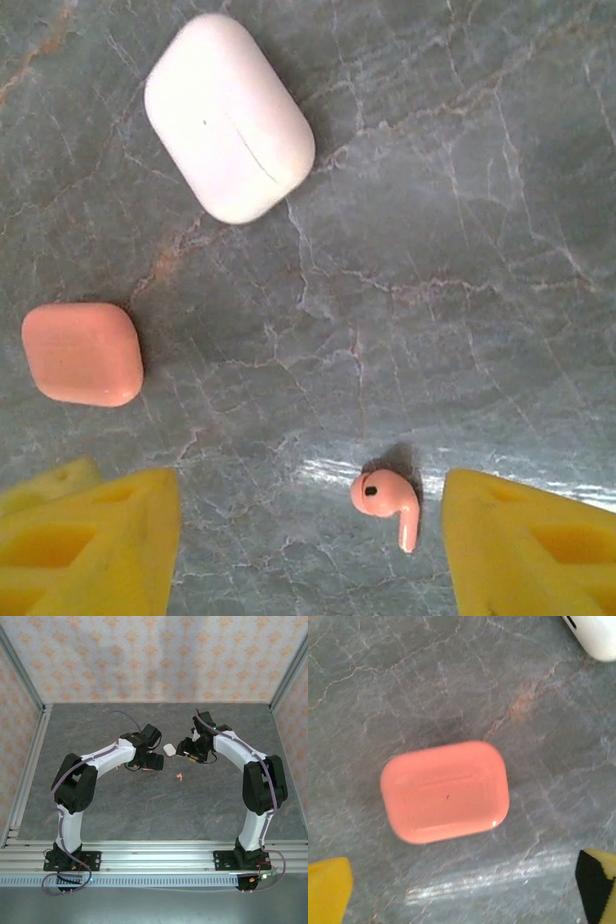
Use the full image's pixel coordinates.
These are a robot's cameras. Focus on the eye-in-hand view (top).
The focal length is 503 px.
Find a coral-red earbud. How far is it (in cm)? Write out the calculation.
Pixel: (387, 501)
Edge pixels: (361, 475), (419, 527)
Size in pixels = sqrt((419 - 361)^2 + (527 - 475)^2) = 78 px
True size ≈ 2.7 cm
Depth = focal length * true size / size in pixels = 503 * 2.7 / 78 = 17.4 cm
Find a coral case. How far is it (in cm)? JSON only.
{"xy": [83, 355], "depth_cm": 20.6}
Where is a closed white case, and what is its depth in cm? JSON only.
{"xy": [230, 115], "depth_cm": 14.8}
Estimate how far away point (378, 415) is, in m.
0.173
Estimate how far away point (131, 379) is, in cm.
20.7
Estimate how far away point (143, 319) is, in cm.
21.2
